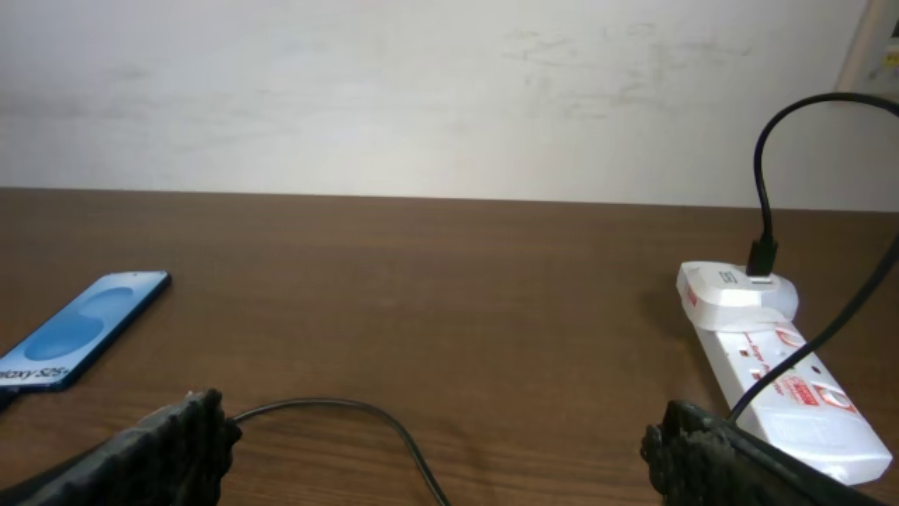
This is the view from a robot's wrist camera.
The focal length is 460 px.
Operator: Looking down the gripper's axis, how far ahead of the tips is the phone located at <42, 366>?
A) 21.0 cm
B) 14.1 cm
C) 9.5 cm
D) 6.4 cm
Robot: A
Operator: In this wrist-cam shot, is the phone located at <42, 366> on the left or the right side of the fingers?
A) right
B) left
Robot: B
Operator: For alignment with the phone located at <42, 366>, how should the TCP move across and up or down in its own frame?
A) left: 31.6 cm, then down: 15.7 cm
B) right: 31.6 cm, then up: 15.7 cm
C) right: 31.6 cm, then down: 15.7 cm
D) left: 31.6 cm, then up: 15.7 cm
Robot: A
